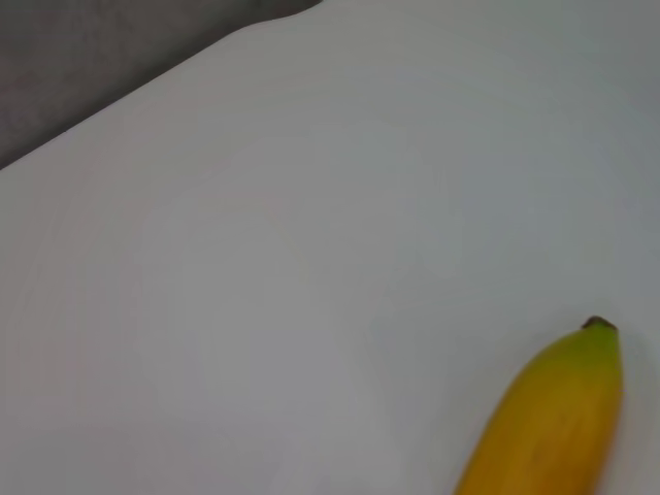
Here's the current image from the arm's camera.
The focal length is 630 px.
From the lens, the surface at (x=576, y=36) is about 13.0 inches away.
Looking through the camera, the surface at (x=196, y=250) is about 13.5 inches away.
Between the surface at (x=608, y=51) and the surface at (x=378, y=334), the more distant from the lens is the surface at (x=608, y=51).
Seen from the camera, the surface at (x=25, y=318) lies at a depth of 14.2 inches.
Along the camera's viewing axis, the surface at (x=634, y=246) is 9.9 inches out.
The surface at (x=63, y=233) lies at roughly 15.4 inches from the camera.
